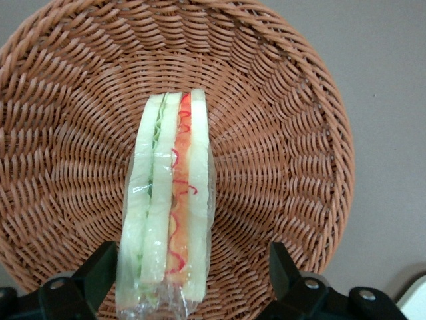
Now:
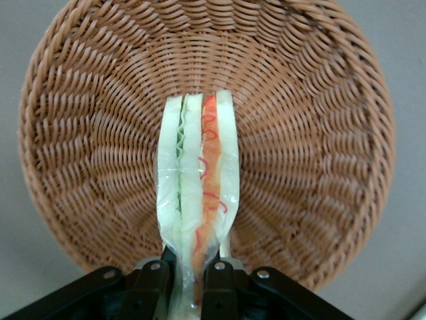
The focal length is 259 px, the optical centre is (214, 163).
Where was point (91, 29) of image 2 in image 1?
[62, 39]
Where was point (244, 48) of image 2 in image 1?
[218, 71]
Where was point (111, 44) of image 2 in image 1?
[82, 56]
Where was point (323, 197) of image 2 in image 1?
[289, 217]
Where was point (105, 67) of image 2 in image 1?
[74, 78]
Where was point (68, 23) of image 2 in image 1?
[37, 30]
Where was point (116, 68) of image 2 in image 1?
[86, 80]
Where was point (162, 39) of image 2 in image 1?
[136, 55]
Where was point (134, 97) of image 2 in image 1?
[104, 111]
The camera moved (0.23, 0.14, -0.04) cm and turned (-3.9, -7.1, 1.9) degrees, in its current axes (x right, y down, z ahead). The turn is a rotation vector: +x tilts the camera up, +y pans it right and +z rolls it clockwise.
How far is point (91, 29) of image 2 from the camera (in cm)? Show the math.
Same point in image 1: (62, 39)
Lens distortion: small
Without the rotation = (62, 39) rotated by (3.9, 7.1, -1.9) degrees = (94, 30)
Parallax in x = 94 − 91 = 3 px, too small to triangulate
Depth ≈ 19.3 cm
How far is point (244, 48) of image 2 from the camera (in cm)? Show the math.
Same point in image 1: (218, 71)
Lens distortion: small
Without the rotation = (218, 71) rotated by (3.9, 7.1, -1.9) degrees = (247, 49)
Parallax in x = 247 − 244 = 3 px, too small to triangulate
Depth ≈ 21.5 cm
